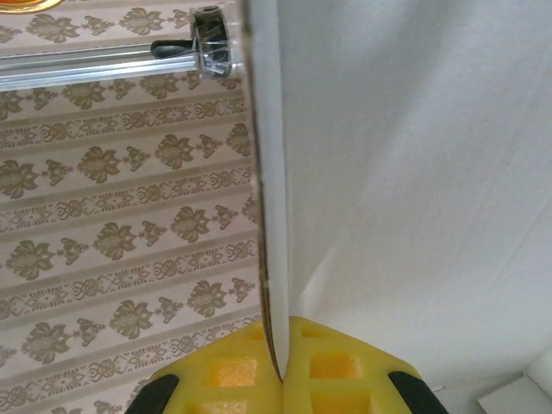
Quick one: depth of the surface at (91, 380)? (Unit: mm) Reply in plain English.

Around 562 mm.

camera to the surface at (145, 306) distance pls
(Unit: mm) Reply in plain English.

That's 596 mm.

Tell me the distance from the camera to the surface at (171, 186). (Unit: mm) Reply in plain English.

Estimated at 632 mm.

Can you tell how far the surface at (180, 74) is from the camera? (Unit: mm) Reply in plain English.

The camera is 660 mm from the surface at (180, 74).

Tell me the distance from the viewpoint to the surface at (96, 227). (Unit: mm) Reply in plain English.

The camera is 594 mm from the surface at (96, 227).

Find the distance between the surface at (120, 43) and the camera. (Unit: mm) Reply in plain English.

That's 596 mm.

Distance of the surface at (122, 107) from the lens? (Unit: mm) Reply in plain English.

627 mm.

